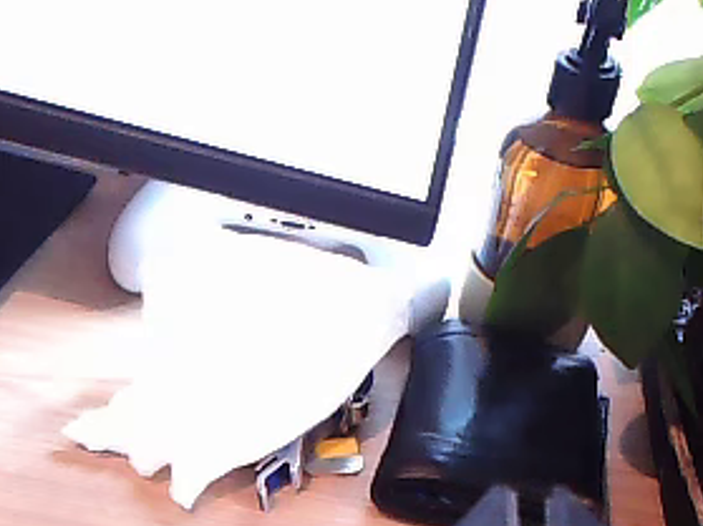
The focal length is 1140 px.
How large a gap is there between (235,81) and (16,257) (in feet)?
0.653

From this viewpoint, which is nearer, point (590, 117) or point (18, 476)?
point (18, 476)

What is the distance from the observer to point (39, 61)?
42.3 cm

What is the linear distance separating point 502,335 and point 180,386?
15.2cm

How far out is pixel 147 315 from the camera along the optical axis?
0.492 meters

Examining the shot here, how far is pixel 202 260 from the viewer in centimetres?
49.4

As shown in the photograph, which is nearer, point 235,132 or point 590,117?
point 235,132

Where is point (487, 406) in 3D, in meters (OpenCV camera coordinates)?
(0.058, 0.062, 0.489)

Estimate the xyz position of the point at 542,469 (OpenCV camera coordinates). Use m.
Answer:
(0.078, 0.085, 0.462)

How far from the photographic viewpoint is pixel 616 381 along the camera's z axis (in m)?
0.561

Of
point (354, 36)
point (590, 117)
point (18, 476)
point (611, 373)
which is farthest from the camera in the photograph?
point (611, 373)

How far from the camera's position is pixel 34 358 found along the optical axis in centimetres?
51.1

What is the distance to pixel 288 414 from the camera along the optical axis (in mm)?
456

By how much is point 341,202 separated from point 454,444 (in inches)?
4.52

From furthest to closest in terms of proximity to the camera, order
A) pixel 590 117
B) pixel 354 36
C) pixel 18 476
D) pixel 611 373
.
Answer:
pixel 611 373 > pixel 590 117 > pixel 18 476 > pixel 354 36

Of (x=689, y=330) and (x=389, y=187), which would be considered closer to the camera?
(x=389, y=187)

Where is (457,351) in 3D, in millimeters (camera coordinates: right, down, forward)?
(48, 40, 518)

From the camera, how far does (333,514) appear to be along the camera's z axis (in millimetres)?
458

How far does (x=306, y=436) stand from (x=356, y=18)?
18.2 centimetres

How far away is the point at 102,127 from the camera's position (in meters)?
0.430

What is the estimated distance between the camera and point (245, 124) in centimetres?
41.7

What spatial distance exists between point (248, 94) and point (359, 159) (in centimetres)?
4.4

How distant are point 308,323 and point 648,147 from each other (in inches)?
6.31
